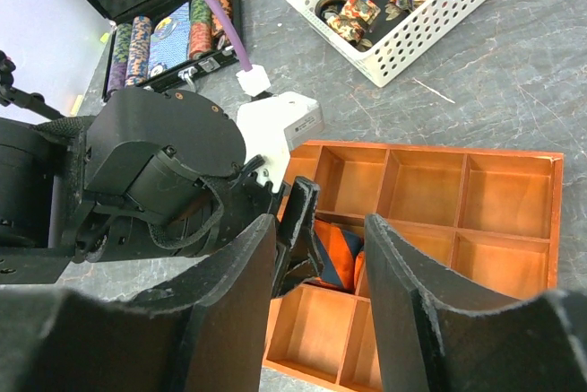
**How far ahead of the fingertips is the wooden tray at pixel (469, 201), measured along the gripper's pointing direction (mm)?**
For the fingertips to be even with the wooden tray at pixel (469, 201), the arm must advance 168 millimeters.

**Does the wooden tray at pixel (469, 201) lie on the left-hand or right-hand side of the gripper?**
Relative to my fingers, the wooden tray at pixel (469, 201) is on my right.

